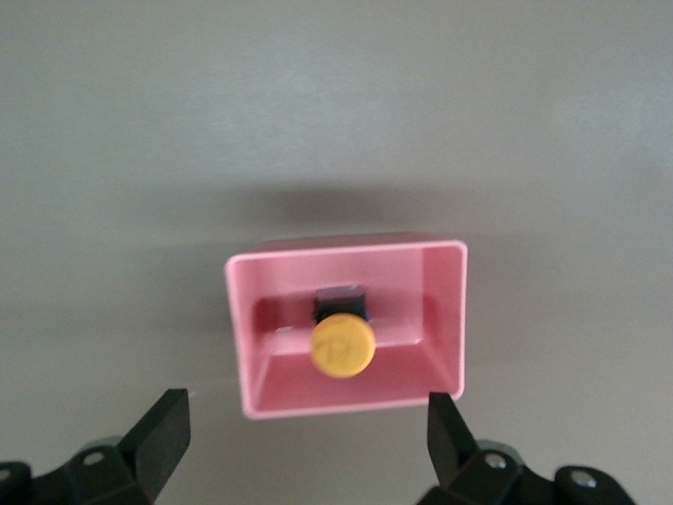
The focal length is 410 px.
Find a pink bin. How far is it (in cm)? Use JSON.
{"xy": [410, 274], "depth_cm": 31.9}
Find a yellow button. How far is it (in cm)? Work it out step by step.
Position in the image: (342, 341)
Endpoints: (311, 345), (374, 345)
Apparent size = 374 − 311 = 63 px
Physical size ≈ 3.7 cm
Distance from the camera = focal length × physical size ÷ apparent size = 410 × 3.7 ÷ 63 = 24.1 cm
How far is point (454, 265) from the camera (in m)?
0.260
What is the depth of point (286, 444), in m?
0.345
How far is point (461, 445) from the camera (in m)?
0.114
